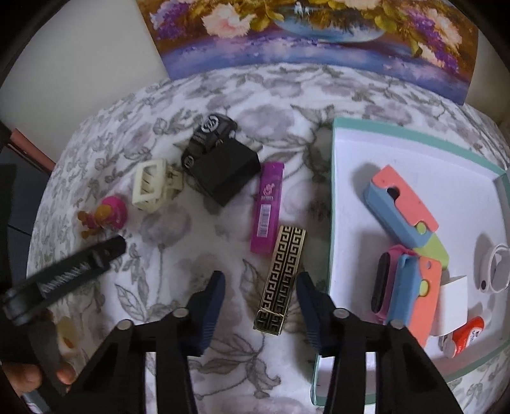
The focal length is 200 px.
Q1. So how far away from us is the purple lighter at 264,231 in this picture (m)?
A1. approximately 0.152 m

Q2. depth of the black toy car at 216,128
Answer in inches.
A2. approximately 6.8 in

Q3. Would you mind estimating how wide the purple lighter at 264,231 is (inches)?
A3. approximately 0.8 in

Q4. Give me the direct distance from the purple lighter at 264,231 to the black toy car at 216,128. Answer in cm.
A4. approximately 11.2 cm

